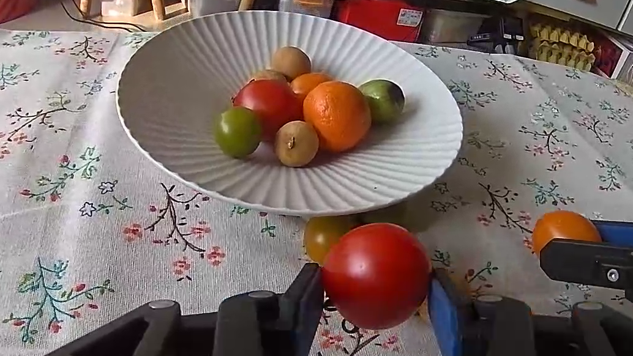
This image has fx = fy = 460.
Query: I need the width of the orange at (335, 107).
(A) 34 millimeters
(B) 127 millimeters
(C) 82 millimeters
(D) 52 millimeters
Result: (A) 34 millimeters
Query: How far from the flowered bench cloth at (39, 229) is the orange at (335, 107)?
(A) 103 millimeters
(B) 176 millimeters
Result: (B) 176 millimeters
